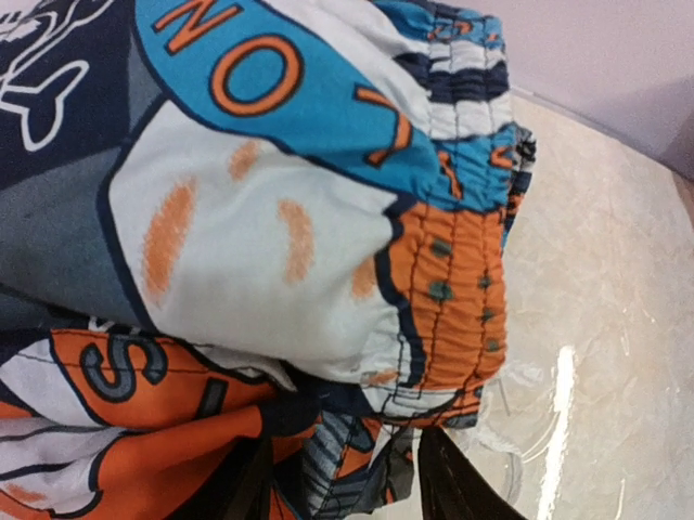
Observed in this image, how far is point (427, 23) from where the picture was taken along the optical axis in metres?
0.12

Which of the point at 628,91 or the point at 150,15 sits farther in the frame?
the point at 628,91

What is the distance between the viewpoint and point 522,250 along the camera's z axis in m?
0.21

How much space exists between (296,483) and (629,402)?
0.22 meters

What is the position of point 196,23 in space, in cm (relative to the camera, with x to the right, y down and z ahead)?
(-3.6, -5.7, 7.4)

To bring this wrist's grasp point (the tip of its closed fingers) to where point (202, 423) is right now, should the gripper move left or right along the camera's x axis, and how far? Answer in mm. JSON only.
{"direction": "left", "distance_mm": 34}

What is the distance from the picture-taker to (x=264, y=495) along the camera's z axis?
8.1 cm

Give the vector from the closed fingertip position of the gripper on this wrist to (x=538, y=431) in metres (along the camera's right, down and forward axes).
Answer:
(0.106, 0.044, 0.075)

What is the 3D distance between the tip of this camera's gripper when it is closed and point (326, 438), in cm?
0.6

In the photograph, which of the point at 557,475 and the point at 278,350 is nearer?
the point at 278,350

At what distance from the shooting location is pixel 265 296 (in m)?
0.06

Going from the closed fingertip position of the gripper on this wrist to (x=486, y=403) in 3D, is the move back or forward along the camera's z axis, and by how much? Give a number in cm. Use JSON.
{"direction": "forward", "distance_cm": 7.9}

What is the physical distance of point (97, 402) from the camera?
7.1 centimetres

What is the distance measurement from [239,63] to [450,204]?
5.7 cm

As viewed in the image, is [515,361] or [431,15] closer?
[431,15]

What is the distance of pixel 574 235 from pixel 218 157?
23.2 centimetres

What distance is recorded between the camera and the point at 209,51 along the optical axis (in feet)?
0.24

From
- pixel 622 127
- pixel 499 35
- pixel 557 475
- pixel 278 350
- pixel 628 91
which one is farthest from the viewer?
pixel 622 127

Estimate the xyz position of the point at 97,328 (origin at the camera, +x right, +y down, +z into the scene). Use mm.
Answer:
(-62, 19, 77)

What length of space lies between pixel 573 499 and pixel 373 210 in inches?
8.40

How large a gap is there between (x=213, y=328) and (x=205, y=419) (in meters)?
0.03

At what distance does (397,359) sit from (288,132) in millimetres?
52

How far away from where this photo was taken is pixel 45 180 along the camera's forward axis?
0.06m

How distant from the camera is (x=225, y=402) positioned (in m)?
0.08

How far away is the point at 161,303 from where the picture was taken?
0.06 m

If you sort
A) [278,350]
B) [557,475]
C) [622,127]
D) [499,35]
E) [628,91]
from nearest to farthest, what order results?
[278,350]
[499,35]
[557,475]
[628,91]
[622,127]

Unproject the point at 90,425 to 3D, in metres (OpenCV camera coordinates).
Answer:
(-0.063, 0.042, 0.070)
